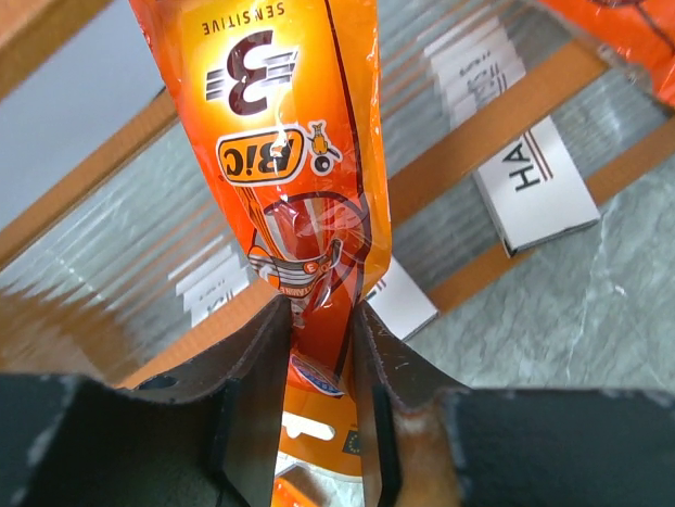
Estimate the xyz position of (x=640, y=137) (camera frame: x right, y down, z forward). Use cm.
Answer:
(22.6, -8.7, 31.3)

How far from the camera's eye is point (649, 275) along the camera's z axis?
0.993ft

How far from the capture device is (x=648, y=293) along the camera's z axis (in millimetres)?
301

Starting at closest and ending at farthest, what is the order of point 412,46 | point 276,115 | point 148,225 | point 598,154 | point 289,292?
point 276,115
point 289,292
point 598,154
point 412,46
point 148,225

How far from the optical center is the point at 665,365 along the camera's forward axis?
0.291 metres

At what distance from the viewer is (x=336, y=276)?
12.6 cm

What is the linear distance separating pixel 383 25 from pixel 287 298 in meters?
0.340

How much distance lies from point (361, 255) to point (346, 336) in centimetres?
2.6

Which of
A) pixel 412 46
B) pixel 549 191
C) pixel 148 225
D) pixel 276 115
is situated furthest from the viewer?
pixel 148 225

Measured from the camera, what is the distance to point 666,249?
30.2 centimetres

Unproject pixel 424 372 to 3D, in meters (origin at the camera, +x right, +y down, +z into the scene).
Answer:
(0.017, 0.023, 0.082)

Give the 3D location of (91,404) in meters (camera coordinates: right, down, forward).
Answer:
(-0.022, 0.014, 0.038)

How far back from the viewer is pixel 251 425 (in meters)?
0.090

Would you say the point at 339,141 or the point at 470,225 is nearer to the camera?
the point at 339,141

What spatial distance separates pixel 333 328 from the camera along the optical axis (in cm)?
13.1

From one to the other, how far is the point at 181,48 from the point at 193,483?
9.4 cm

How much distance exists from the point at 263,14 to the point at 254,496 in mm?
110

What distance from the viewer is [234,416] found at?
0.075 meters

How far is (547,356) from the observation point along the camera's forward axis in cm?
31.1

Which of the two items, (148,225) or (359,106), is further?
(148,225)

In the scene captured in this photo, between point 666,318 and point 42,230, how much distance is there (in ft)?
1.359

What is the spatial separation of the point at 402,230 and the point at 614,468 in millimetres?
326

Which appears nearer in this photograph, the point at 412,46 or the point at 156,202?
the point at 412,46
